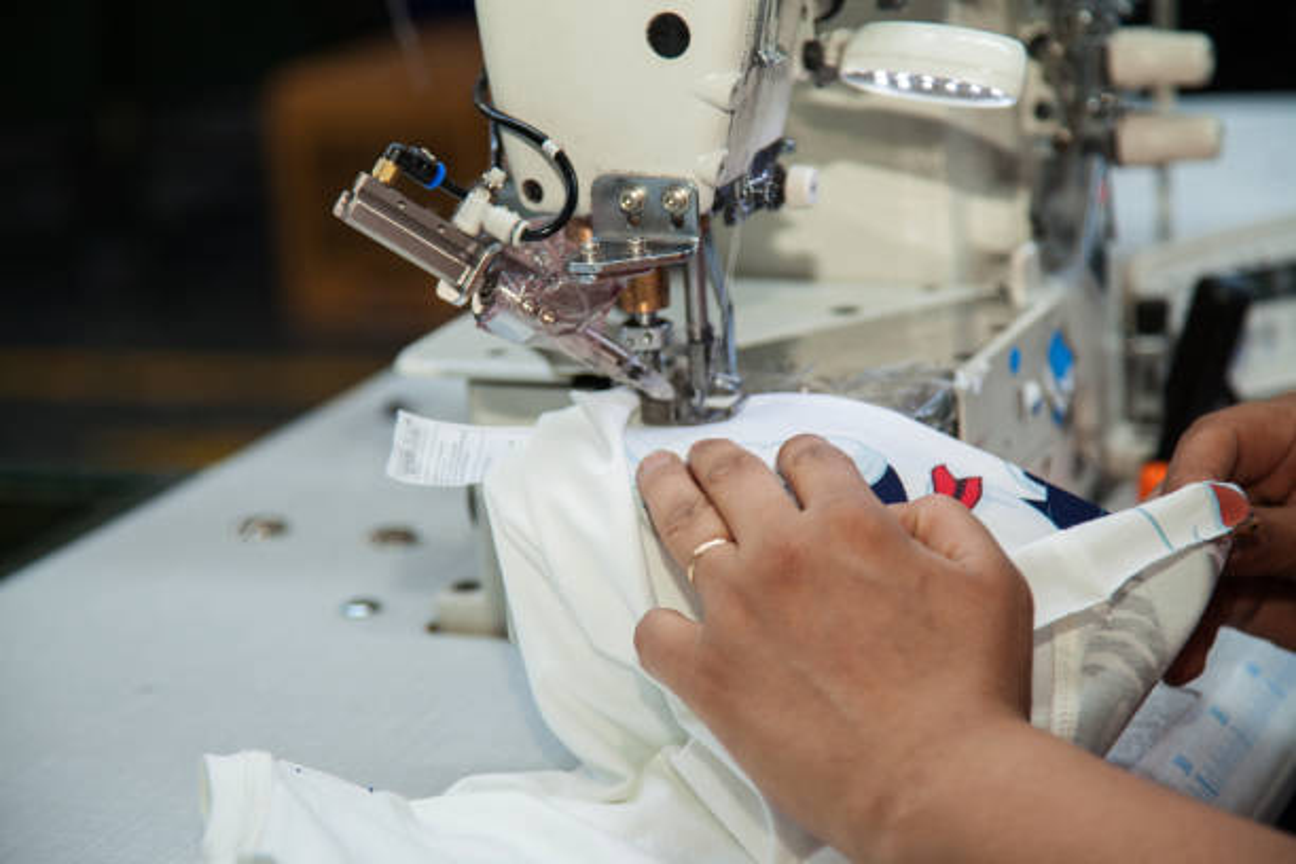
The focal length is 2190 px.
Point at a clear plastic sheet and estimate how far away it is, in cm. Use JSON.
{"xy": [877, 388], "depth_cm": 73.6}
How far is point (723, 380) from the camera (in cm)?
71.6
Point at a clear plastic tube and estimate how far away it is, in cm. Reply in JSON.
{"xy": [562, 314], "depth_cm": 67.4}
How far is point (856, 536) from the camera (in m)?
0.568
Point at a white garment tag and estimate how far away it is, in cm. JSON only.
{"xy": [447, 450], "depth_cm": 69.8}
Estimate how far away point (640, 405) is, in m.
0.708
